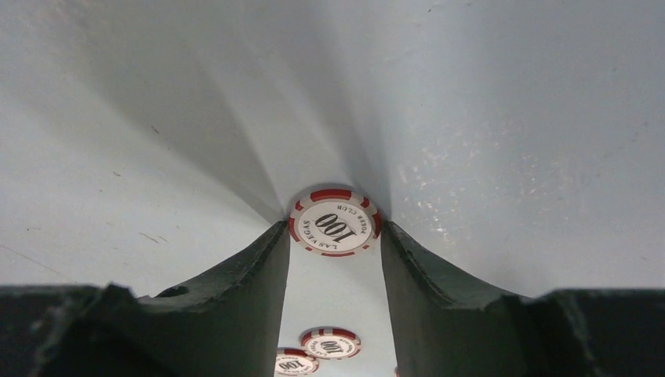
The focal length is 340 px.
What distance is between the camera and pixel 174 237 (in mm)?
159

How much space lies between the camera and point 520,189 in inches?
5.31

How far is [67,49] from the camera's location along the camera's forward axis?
0.102 metres

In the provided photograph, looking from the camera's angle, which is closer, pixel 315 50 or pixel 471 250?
pixel 315 50

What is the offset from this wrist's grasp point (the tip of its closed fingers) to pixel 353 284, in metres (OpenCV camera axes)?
(0.010, 0.033, 0.031)

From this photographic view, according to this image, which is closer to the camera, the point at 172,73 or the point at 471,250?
the point at 172,73

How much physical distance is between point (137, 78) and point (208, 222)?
0.219ft

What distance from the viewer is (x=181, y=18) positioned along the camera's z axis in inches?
3.76

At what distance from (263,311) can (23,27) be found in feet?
0.358

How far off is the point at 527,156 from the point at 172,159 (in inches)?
5.26

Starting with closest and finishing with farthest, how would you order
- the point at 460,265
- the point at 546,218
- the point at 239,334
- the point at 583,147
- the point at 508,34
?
the point at 239,334 < the point at 508,34 < the point at 583,147 < the point at 546,218 < the point at 460,265

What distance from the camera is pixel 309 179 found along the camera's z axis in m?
0.134

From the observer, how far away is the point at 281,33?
0.321 ft

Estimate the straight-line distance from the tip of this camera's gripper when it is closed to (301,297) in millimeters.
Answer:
61

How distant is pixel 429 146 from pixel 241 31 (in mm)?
73

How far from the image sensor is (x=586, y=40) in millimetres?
97

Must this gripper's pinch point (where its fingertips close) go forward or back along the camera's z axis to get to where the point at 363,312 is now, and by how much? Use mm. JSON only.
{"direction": "forward", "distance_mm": 49}

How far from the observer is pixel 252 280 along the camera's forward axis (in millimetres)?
88

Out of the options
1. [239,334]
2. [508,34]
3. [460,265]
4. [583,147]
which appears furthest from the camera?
[460,265]

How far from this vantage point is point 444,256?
0.163m

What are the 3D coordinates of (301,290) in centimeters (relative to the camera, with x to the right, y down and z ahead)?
(-1.9, 5.6, 18.5)

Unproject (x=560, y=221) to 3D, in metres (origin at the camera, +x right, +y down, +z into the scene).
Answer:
(0.099, 0.014, 0.147)

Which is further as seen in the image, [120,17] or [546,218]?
[546,218]

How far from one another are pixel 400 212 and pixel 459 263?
4.9 cm

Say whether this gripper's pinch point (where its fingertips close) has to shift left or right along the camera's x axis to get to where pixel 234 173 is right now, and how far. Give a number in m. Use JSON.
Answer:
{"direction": "left", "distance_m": 0.039}

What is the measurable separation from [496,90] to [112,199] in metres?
0.156

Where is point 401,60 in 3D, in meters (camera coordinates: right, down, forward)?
(0.020, -0.039, 0.102)
